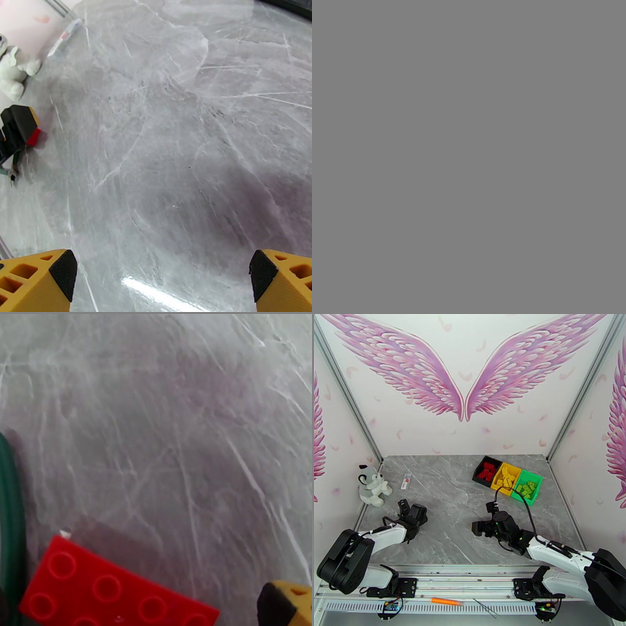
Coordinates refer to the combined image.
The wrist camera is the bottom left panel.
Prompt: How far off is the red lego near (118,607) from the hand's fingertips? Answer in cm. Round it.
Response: 1

